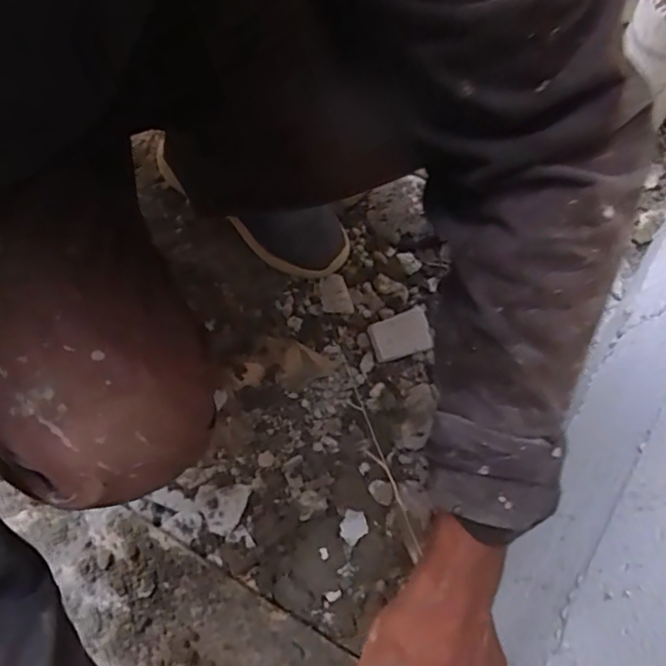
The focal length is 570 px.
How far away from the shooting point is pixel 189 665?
1.946 ft

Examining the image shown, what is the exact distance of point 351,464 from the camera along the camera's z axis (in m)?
0.684

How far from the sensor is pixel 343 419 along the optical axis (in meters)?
0.700

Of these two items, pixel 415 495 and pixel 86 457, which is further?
pixel 415 495

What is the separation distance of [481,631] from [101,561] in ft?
1.420

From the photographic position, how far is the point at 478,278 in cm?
28.3

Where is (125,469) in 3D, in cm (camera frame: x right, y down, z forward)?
(-12.7, 8.4, 35.0)

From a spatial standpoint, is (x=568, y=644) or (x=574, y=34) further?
(x=568, y=644)

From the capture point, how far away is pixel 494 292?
0.919 feet

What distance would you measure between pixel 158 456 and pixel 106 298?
0.343ft

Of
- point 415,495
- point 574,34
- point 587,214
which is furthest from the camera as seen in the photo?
point 415,495

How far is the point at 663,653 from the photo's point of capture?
29.4 centimetres

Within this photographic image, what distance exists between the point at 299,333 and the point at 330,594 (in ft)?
1.007

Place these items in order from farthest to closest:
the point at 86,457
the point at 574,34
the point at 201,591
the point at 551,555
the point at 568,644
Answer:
1. the point at 201,591
2. the point at 551,555
3. the point at 568,644
4. the point at 86,457
5. the point at 574,34

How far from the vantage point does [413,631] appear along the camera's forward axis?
0.334 m

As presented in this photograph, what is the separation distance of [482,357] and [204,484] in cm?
47.0

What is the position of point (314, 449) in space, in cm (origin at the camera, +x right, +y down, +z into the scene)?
(-2.3, 14.1, 69.2)

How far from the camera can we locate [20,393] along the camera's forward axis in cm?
33.9

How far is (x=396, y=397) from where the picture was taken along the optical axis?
71.5 centimetres

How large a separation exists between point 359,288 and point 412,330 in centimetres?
9.2

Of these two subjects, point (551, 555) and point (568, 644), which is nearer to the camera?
point (568, 644)

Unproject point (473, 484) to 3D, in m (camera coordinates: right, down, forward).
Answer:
(0.075, 0.080, 0.304)

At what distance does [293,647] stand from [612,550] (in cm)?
35.6
